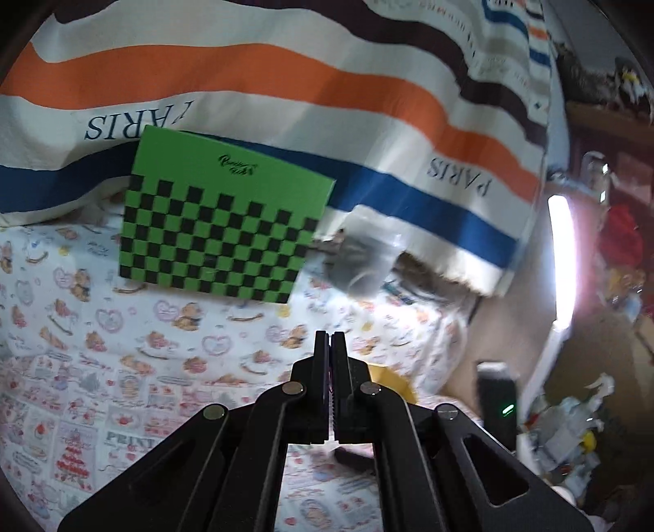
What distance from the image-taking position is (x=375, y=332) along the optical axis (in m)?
0.36

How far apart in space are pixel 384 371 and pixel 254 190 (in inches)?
13.41

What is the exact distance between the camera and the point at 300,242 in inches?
9.09

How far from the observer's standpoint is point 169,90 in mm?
166

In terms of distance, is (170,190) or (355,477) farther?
(355,477)

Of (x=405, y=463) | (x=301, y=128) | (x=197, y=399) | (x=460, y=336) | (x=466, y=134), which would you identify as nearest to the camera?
(x=405, y=463)

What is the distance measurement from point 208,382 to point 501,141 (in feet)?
1.91

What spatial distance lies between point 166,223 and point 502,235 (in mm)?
481

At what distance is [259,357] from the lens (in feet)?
0.97

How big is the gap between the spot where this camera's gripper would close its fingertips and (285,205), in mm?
126

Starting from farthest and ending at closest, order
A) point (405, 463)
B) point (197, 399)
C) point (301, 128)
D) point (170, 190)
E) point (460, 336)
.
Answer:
point (460, 336) > point (301, 128) > point (197, 399) > point (170, 190) > point (405, 463)

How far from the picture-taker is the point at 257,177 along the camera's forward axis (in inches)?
7.39

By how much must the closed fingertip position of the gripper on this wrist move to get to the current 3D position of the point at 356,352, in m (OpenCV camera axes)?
(0.048, 0.088, 0.241)

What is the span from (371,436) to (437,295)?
18.50 inches

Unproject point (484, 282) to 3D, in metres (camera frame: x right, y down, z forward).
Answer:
(0.283, 0.017, 0.381)

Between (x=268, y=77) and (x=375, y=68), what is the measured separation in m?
0.15

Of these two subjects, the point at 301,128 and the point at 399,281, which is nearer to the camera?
the point at 301,128

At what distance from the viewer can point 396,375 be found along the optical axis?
0.37 metres

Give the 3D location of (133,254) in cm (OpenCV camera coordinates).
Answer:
(-16.4, -1.6, 16.8)

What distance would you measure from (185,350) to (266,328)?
0.10 metres

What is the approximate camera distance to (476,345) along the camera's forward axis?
0.45m

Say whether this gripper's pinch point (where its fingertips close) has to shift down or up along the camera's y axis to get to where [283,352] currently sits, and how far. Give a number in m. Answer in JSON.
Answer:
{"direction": "down", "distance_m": 0.067}

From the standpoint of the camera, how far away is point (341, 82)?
0.911 feet

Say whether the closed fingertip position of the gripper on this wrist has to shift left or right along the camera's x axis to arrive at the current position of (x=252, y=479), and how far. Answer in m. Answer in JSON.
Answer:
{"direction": "left", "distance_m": 0.016}

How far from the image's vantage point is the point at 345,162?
29.9cm

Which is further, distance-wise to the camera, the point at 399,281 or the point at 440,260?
the point at 399,281

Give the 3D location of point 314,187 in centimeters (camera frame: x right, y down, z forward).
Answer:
(-0.9, -7.5, 21.2)
